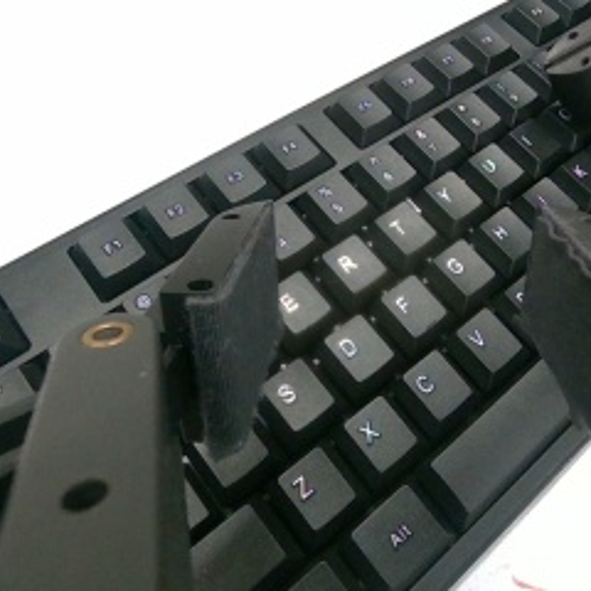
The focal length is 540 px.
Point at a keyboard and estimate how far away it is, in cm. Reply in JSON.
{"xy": [412, 429], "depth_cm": 12.9}
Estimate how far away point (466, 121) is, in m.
0.169
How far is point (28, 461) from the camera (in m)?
0.057
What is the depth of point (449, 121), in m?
0.172
